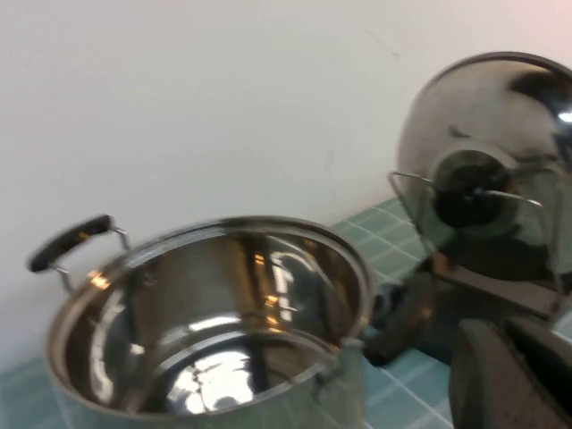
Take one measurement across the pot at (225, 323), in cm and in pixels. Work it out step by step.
Real span ≈ 26.2 cm
Edges: (54, 321), (422, 324)
Apparent span = √((422 − 54)² + (324 − 321)²) = 368 px
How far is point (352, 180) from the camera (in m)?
0.713
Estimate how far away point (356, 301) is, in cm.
43.1
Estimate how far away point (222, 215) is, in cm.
63.7
